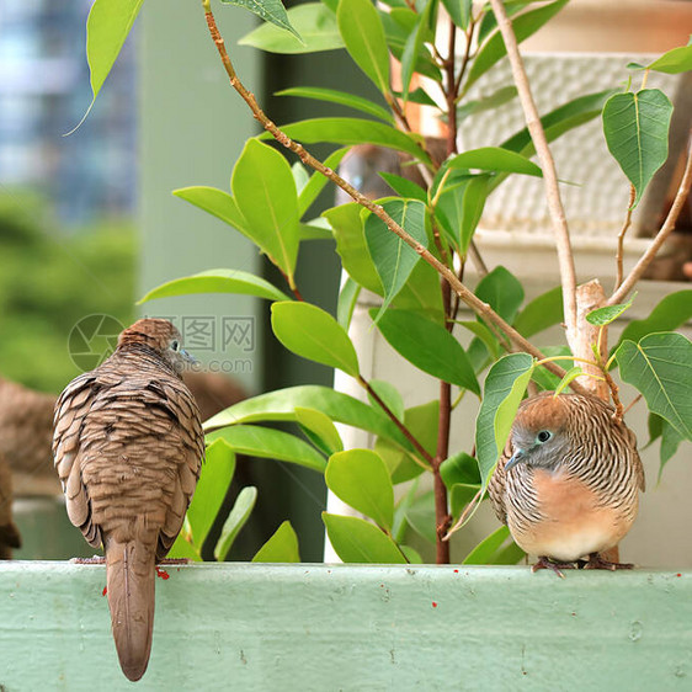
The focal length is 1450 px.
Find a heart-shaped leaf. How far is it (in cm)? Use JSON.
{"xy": [638, 134], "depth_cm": 72.2}
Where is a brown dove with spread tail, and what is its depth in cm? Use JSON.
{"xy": [129, 472], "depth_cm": 72.1}
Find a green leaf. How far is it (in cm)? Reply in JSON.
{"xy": [309, 399], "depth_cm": 88.5}
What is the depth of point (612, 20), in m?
1.105
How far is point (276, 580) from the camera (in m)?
0.713
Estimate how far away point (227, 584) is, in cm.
71.3
